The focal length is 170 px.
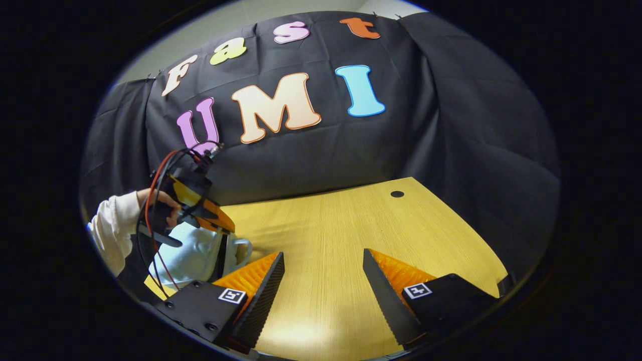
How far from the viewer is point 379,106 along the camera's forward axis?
58.7cm

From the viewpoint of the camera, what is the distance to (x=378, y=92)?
0.562 meters

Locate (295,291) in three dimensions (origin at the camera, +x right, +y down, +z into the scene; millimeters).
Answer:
(-60, 282, 298)

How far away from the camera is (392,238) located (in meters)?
0.401

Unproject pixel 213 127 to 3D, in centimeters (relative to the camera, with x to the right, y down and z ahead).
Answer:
(-51.6, -32.4, 59.5)

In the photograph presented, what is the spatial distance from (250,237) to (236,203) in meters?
0.363

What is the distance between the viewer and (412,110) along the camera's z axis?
1.929 ft

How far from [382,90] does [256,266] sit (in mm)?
792

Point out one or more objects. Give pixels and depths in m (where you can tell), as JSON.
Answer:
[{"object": "yellow wooden table", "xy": [341, 235], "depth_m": 0.468}, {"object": "pale sleeve", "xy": [113, 230]}]

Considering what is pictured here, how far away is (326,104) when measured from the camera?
1.935 ft

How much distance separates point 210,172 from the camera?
0.707 meters

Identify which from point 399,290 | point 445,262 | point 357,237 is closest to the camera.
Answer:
point 399,290

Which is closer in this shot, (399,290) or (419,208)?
(399,290)

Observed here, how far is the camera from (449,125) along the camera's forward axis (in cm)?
54.7

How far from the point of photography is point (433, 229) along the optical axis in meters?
0.377

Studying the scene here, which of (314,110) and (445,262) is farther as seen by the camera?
(314,110)

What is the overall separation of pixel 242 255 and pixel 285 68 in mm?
872

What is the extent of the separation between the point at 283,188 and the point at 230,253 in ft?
1.471
